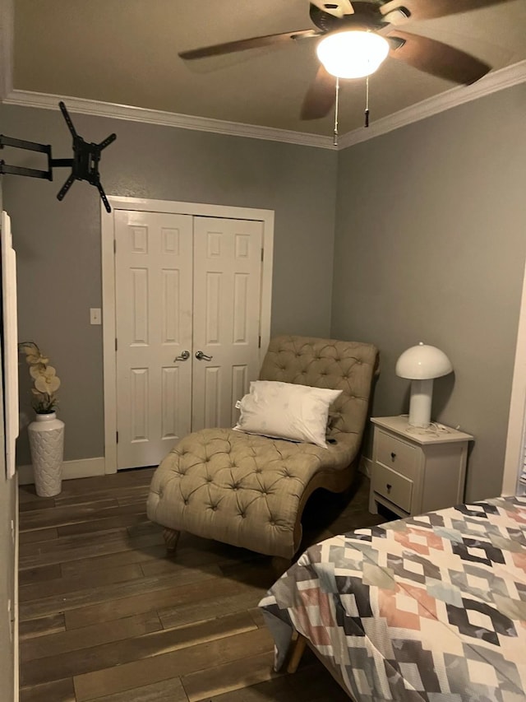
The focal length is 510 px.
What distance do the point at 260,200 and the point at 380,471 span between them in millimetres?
2167

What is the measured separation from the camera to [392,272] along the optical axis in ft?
11.6

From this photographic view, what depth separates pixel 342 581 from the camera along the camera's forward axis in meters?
1.58

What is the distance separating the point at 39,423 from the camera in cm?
324

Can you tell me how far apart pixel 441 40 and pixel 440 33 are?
9 cm

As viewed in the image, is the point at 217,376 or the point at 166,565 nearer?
the point at 166,565

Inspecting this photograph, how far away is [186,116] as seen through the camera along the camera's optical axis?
3496mm

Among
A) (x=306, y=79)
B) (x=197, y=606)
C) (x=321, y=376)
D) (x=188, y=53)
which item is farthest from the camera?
(x=321, y=376)

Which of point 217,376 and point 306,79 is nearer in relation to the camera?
point 306,79

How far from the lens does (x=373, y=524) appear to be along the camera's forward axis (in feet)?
10.0

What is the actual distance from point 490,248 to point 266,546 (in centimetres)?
193

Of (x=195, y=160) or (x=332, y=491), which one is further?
(x=195, y=160)

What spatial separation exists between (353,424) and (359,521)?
602 mm

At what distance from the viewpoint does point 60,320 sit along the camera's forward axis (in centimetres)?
344

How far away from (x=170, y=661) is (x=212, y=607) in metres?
0.34

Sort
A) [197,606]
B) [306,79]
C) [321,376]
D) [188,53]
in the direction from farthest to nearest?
[321,376] > [306,79] > [197,606] > [188,53]

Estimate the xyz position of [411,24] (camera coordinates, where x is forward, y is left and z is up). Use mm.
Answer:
(2186, -636, 1398)

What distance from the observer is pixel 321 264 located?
4.18 meters

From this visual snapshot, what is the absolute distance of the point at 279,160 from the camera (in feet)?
12.8

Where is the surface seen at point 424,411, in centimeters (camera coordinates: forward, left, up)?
(295, -93, -35)

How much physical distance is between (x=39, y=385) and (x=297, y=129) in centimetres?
254

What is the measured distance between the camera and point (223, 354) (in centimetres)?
395

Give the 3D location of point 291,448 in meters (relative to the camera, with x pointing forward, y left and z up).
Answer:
(2.85, -0.16, -0.55)
